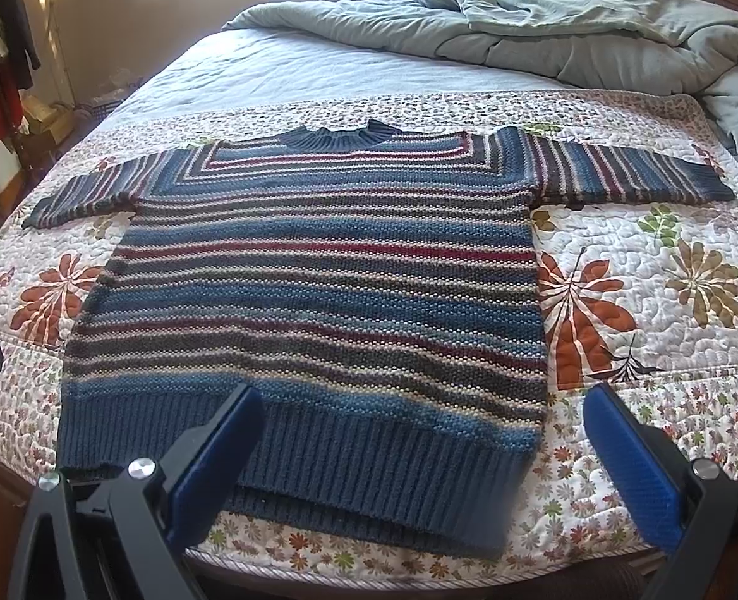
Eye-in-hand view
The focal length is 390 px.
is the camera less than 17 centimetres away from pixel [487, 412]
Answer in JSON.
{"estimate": false}
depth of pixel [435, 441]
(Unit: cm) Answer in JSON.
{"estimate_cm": 27.0}
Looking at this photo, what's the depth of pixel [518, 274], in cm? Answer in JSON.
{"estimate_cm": 34.7}
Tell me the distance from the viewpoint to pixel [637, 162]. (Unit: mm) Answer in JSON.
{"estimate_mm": 463}
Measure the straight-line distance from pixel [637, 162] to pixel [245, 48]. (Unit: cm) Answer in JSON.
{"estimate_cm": 126.0}
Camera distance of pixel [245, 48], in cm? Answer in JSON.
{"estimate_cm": 110.0}
